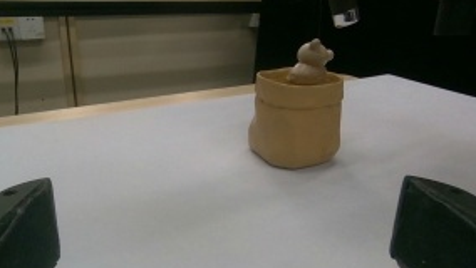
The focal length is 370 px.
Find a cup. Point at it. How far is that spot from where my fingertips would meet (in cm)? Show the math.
Where the fingertips would meet: pixel (219, 193), depth ≈ 11.4 cm
Cup: pixel (295, 119), depth ≈ 31.0 cm
Ahead = object depth − fingertip depth = 31.0 − 11.4 = 19.6 cm
Right of the fingertips ≈ 8.2 cm
Down from the fingertips ≈ -5.0 cm
Straight-line distance = √(ahead² + right² + down²) = √(19.6² + 8.2² + (-5.0)²) = 21.8 cm
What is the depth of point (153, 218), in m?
0.261
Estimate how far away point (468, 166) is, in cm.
35.0
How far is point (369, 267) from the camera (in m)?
0.225
